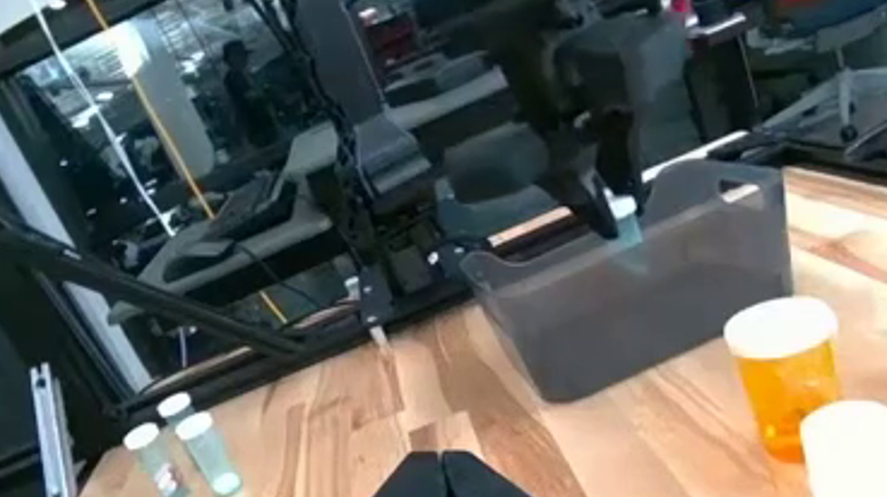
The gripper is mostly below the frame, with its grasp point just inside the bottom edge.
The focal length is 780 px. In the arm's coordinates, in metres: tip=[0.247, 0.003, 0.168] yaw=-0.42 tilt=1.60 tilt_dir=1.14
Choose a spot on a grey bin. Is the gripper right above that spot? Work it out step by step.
Grey bin: pixel (623, 289)
Spot straight below the gripper: below the image
Error right in the image ~ 0.103 m
Error up in the image ~ 0.356 m
Image right, in the arm's axes = (cos(yaw), sin(yaw)) = (cos(-0.42), sin(-0.42)) = (0.913, -0.408)
Image up, in the arm's axes = (-sin(yaw), cos(yaw)) = (0.408, 0.913)
Move = error right * image right + error up * image up = 0.103 * (0.913, -0.408) + 0.356 * (0.408, 0.913) = (0.239, 0.283) m
New position = tip + move = (0.247, 0.003) + (0.239, 0.283) = (0.486, 0.286) m
Length of the move = sqrt(0.239**2 + 0.283**2) = 0.370 m
Lined up (within 0.02 m)? 0.370 >= 0.02, so no
